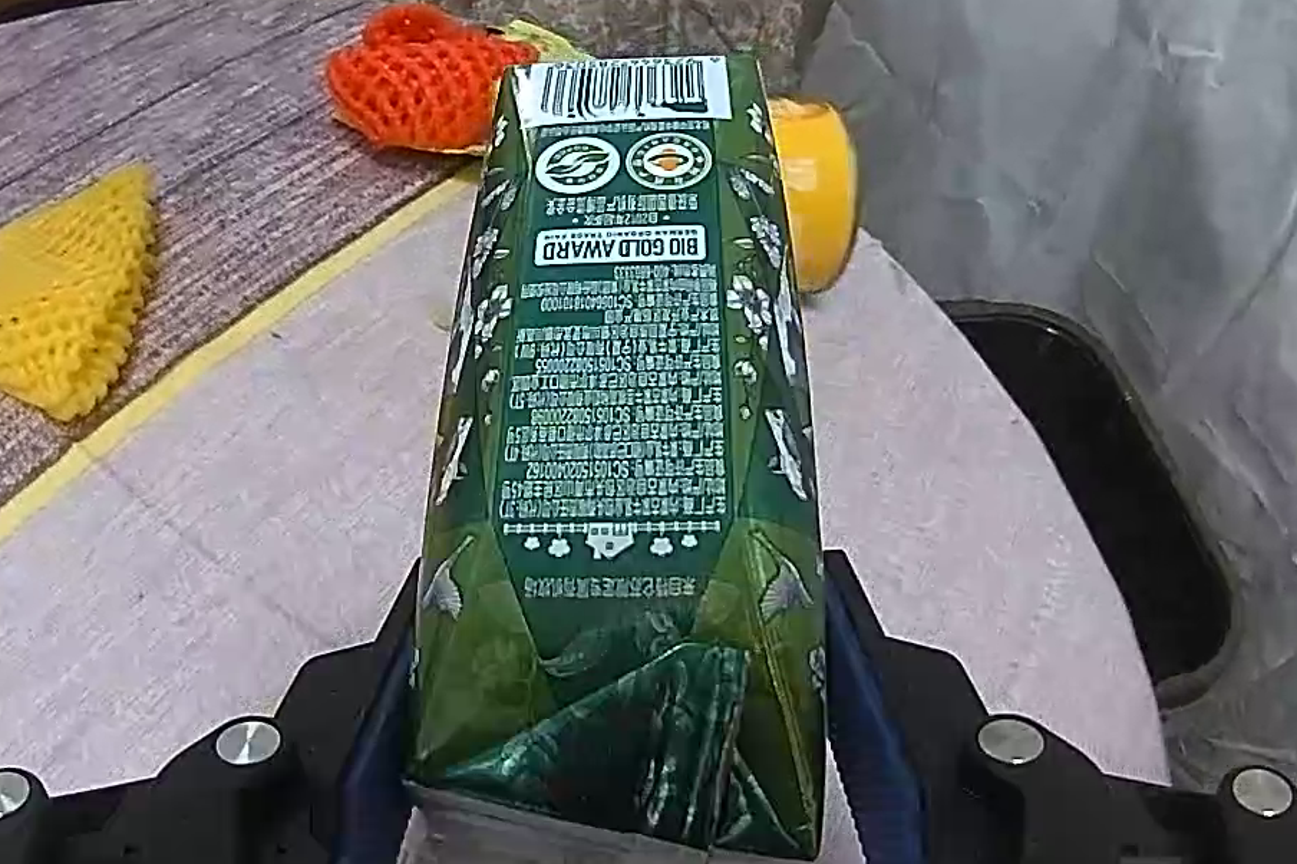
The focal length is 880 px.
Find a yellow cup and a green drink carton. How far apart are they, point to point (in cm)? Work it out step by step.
Yellow cup: at (814, 198), depth ≈ 26.1 cm
Green drink carton: at (632, 422), depth ≈ 10.0 cm
Gap in the image plane ≈ 7.6 cm
Depth gap = 26.1 - 10.0 = 16.1 cm
Straight-line distance = √(gap in the image plane² + depth gap²) = √(7.6² + 16.1²) = 17.8 cm
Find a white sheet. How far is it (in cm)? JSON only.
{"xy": [1276, 135], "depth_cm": 43.6}
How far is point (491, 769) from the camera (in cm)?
8.4
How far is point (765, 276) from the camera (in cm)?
11.2
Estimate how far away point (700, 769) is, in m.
0.082
